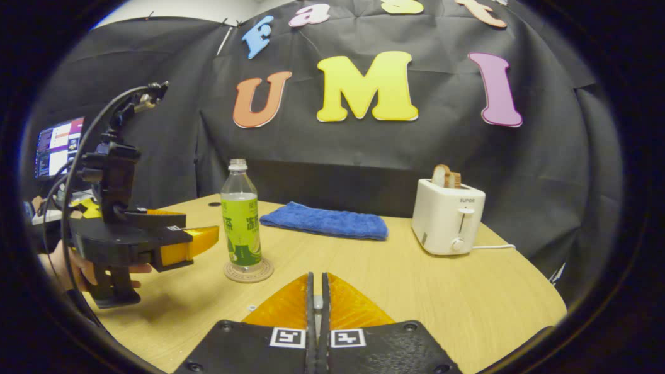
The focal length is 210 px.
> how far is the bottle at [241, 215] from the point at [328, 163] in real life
45.5 cm
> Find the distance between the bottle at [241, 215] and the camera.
27.6 cm
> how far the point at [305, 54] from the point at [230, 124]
50.8 cm
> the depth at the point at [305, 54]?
67.3 cm
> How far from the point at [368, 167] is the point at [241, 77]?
82.3 cm
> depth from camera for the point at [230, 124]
82.8 cm
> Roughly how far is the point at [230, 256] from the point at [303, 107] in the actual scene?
63.2 cm
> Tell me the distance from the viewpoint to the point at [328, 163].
69.0 cm
